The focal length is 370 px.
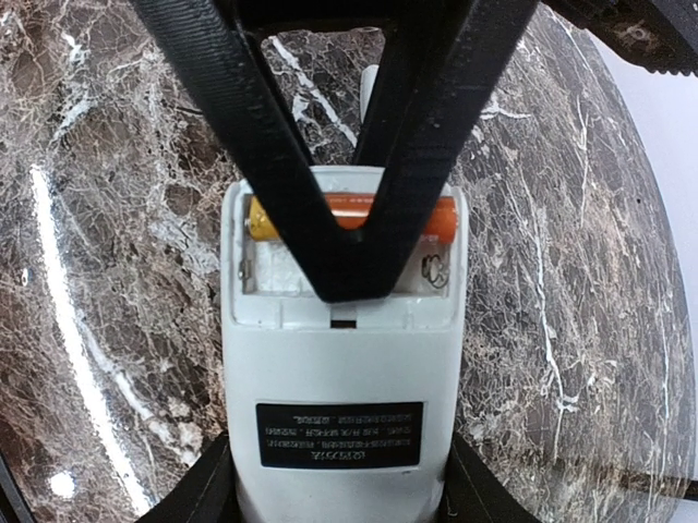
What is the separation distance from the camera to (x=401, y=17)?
75 millimetres

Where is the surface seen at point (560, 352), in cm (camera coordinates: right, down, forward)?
(16.7, 6.8, 24.3)

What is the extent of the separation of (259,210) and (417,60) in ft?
0.163

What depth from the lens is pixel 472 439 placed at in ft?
0.660

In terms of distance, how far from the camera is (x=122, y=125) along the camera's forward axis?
0.158 m

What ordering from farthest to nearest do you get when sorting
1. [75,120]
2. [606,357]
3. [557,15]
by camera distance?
1. [557,15]
2. [606,357]
3. [75,120]

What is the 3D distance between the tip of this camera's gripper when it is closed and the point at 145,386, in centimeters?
10.0

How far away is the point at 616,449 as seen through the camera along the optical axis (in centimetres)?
26.4

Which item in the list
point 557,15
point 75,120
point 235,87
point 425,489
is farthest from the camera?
point 557,15

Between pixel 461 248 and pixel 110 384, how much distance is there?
5.99 inches

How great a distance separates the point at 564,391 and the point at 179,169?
0.297m

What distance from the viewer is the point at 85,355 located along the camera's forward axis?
136 mm

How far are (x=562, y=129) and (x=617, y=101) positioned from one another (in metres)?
0.212

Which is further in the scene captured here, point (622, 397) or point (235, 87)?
point (622, 397)

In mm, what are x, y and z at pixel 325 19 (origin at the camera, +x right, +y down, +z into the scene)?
(-3, -57, 75)

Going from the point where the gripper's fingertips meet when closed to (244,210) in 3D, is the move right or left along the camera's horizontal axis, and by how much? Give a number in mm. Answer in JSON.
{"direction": "left", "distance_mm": 20}

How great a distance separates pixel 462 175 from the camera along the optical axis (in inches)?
9.12

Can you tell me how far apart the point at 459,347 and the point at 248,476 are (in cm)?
5.8

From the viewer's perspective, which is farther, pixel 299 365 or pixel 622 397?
pixel 622 397

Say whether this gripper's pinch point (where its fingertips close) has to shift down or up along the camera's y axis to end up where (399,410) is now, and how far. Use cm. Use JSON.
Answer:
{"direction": "up", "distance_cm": 2.0}

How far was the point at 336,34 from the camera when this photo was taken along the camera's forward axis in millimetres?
216

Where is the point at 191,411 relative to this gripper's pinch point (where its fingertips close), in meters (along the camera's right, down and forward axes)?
(-0.066, 0.015, 0.057)

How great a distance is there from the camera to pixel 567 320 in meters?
0.251

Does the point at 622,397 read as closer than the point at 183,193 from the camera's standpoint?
No

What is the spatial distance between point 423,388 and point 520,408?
190 millimetres

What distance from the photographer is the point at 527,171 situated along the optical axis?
260 millimetres

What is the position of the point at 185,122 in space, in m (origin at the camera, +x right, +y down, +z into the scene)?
(-0.078, -0.071, 0.171)
